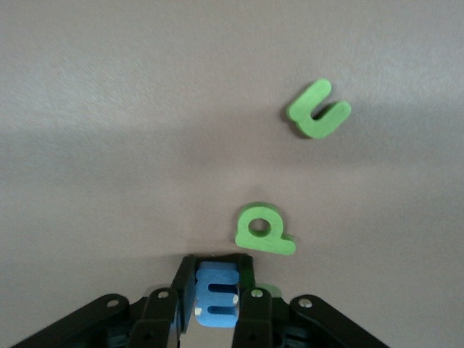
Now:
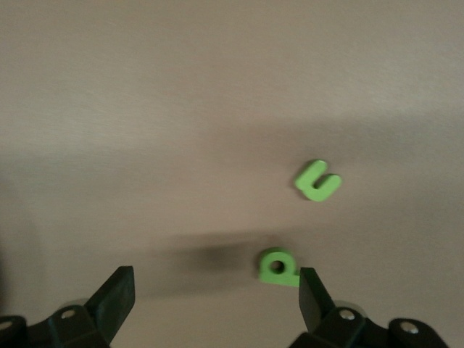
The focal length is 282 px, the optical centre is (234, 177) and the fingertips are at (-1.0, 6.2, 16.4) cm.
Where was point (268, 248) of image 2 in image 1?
[249, 202]
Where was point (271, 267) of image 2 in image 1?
[252, 227]
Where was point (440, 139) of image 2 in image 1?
out of view
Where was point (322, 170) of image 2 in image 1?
[326, 92]
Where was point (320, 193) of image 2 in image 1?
[320, 127]
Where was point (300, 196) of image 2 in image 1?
[293, 131]
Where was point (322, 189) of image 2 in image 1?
[323, 121]
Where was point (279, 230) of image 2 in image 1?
[264, 179]
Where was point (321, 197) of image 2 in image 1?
[322, 132]
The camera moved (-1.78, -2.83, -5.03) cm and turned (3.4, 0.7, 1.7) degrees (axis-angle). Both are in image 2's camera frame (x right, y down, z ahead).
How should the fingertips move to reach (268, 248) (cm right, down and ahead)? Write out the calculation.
Match in image 1: (249, 202)
Lens distortion: small
Corrected for the turn = (249, 202) rotated by (-3.4, -0.7, -1.7) degrees = (247, 219)
Shift in y = 219 - 248 = -29 px
Pixels from centre = 219 - 177 = 42 px
Depth = (focal length * move down - pixels from centre * move ahead) / shift = (282 * (-2.83) - 42 * (-5.03)) / (-29) = (-798.06 - (-211.26)) / (-29) = -586.8 / (-29) = 20.2 cm
Right of the camera = (x - centre x) * depth / focal length = (268 - 234) * 20.2 / 282 = 2.4 cm
Down from the camera = (y - centre y) * depth / focal length = (248 - 177) * 20.2 / 282 = 5.1 cm
From the fingertips = (right, down, depth) - fingertips = (2.4, 5.1, 20.2) - (-1.0, 6.2, 16.4) = (3.4, -1.1, 3.8) cm
Between the fingers? no
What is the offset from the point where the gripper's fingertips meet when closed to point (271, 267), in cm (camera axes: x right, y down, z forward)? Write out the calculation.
Match in image 1: (252, 227)
Lens distortion: small
Corrected for the turn = (252, 227) rotated by (-3.4, -0.7, -1.7) degrees = (250, 244)
Shift in y = 244 - 267 = -23 px
Pixels from centre = 244 - 177 = 67 px
Depth = (focal length * move down - pixels from centre * move ahead) / shift = (282 * (-2.83) - 67 * (-5.03)) / (-23) = (-798.06 - (-337.01)) / (-23) = -461.05 / (-23) = 20.0 cm
Right of the camera = (x - centre x) * depth / focal length = (271 - 234) * 20.0 / 282 = 2.6 cm
Down from the camera = (y - centre y) * depth / focal length = (267 - 177) * 20.0 / 282 = 6.4 cm
From the fingertips = (right, down, depth) - fingertips = (2.6, 6.4, 20.0) - (-1.0, 6.2, 16.4) = (3.6, 0.2, 3.6) cm
Between the fingers? no
